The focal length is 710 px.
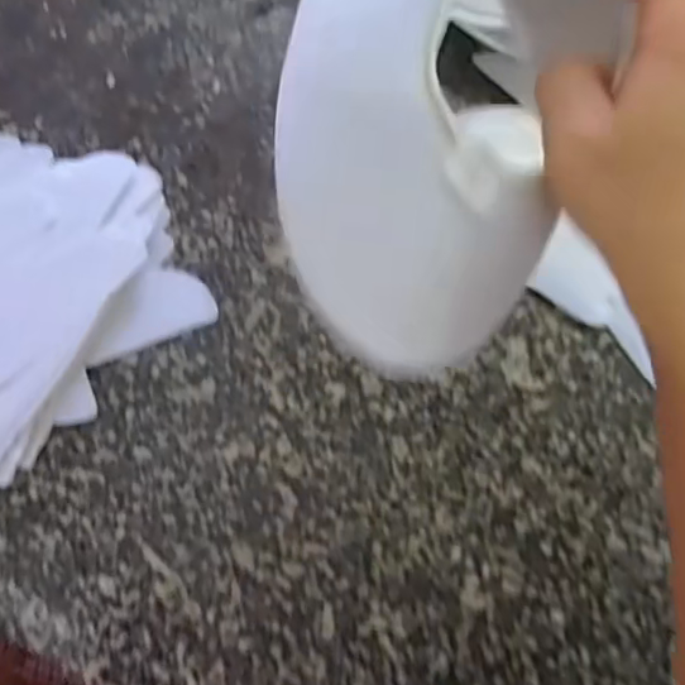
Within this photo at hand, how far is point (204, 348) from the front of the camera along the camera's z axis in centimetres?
33.6

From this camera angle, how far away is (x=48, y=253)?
0.312m

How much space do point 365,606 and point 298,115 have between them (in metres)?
0.225

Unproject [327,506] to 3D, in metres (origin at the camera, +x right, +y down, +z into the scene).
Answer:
(-0.010, 0.071, 0.335)

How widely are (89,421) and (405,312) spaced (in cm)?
17.2

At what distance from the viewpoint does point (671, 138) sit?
206mm

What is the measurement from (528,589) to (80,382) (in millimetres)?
217

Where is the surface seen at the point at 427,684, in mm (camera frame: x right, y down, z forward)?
(30, 139, 332)

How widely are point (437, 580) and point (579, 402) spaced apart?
0.106 meters

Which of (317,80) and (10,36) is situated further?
(10,36)

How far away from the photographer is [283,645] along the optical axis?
0.322m

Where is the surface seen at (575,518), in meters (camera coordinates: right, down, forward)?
(0.099, 0.075, 0.357)

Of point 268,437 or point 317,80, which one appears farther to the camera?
point 268,437

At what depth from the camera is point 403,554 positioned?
33.9cm

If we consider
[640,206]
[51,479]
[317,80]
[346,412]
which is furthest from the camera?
[346,412]

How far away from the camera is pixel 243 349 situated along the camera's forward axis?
34.0cm

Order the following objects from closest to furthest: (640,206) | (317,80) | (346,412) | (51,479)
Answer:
(317,80) < (640,206) < (51,479) < (346,412)

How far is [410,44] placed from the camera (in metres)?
0.191

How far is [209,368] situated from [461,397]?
119 millimetres

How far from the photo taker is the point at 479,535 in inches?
13.65

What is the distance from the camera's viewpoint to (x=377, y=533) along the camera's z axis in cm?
33.8

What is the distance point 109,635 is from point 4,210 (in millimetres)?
196

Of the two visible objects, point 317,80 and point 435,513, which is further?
point 435,513
